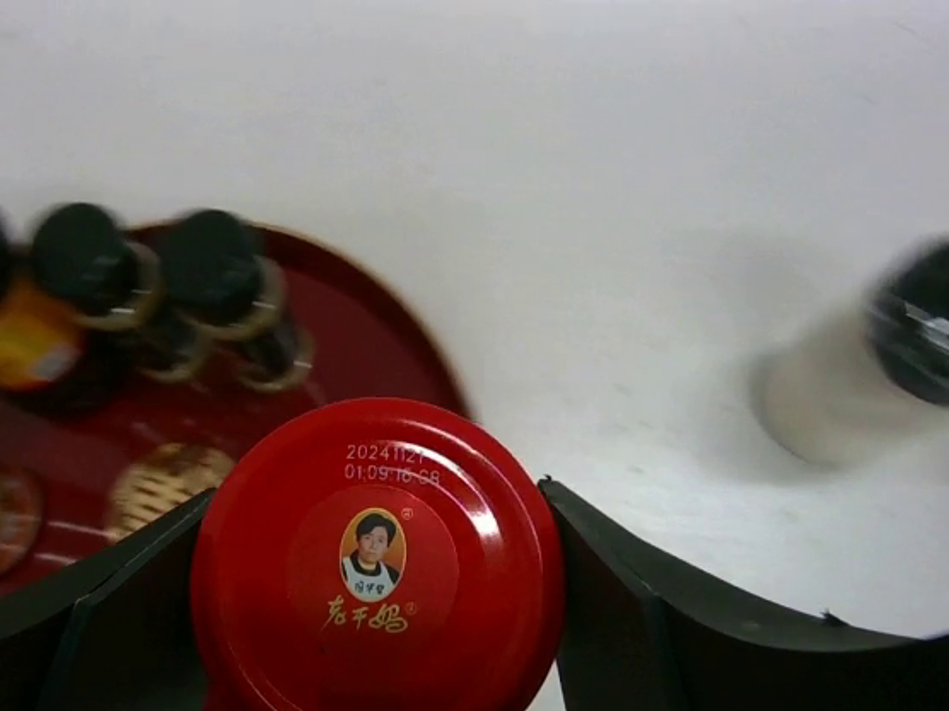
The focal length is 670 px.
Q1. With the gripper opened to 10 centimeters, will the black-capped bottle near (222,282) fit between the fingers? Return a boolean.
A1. True

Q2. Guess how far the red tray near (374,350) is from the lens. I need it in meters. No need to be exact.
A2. 0.35

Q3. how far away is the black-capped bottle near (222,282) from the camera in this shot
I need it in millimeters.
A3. 245

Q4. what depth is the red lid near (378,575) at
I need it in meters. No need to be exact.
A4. 0.11

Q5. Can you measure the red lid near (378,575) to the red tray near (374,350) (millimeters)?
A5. 242

